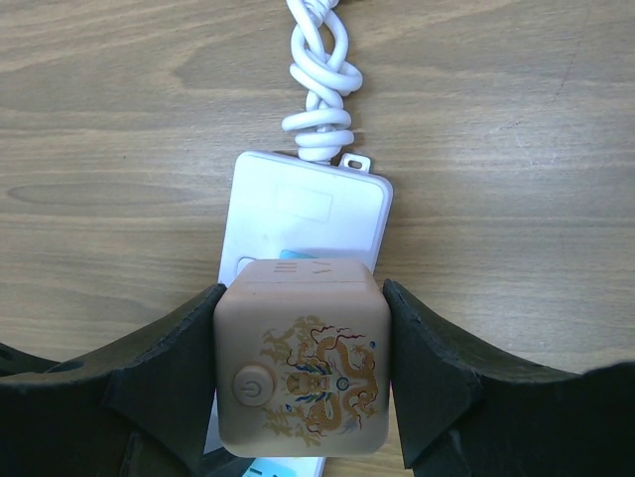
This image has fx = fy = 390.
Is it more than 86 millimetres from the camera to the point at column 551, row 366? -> yep
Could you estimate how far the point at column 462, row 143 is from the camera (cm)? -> 19.7 centimetres
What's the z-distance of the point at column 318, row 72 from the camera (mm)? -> 184 millimetres
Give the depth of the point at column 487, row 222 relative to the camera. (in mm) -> 201 millimetres
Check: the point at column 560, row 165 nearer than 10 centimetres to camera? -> nope
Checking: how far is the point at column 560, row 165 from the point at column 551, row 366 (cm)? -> 10.5 centimetres
